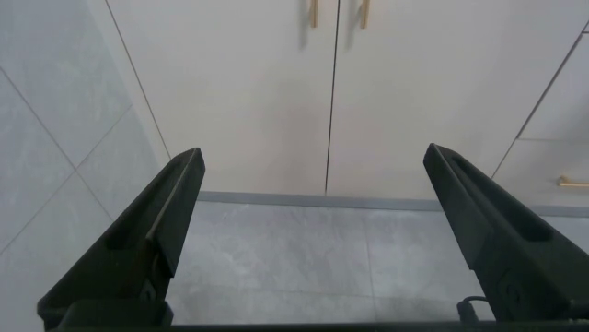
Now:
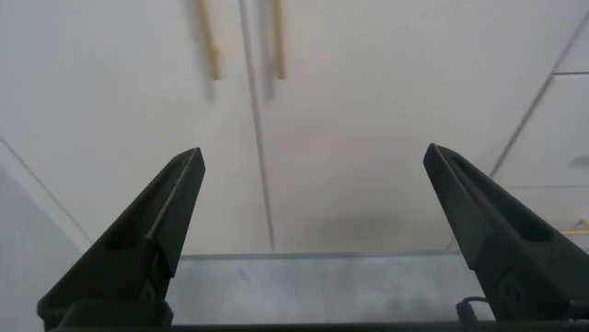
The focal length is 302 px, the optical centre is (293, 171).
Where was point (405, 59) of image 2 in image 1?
[454, 21]
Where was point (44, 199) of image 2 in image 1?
[153, 133]
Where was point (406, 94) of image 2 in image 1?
[452, 50]
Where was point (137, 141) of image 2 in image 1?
[239, 83]
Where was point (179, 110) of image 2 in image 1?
[278, 57]
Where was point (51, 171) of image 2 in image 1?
[166, 107]
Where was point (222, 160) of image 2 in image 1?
[300, 102]
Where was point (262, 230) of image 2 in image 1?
[319, 171]
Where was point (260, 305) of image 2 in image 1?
[309, 242]
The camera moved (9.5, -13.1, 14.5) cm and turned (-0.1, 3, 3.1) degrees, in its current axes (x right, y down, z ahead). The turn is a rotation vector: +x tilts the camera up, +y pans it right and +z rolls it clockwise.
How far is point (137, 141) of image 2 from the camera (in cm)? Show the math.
In image 1: (239, 83)
Lens distortion: small
Without the rotation = (239, 83) rotated by (0.1, -3, -3.1) degrees = (218, 85)
Parallax in x = 218 - 137 = 81 px
Pixels from centre = 218 - 293 = -75 px
Depth = (focal length * move right - pixels from centre * move ahead) / parallax = (302 * 9.5 - (-75) * 14.5) / 81 = (2869 - (-1087.5)) / 81 = 3956.5 / 81 = 48.8 cm
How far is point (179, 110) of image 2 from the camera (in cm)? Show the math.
In image 1: (278, 57)
Lens distortion: small
Without the rotation = (278, 57) rotated by (0.1, -3, -3.1) degrees = (256, 57)
Parallax in x = 256 - 179 = 77 px
Pixels from centre = 256 - 293 = -37 px
Depth = (focal length * move right - pixels from centre * move ahead) / parallax = (302 * 9.5 - (-37) * 14.5) / 77 = (2869 - (-536.5)) / 77 = 3405.5 / 77 = 44.2 cm
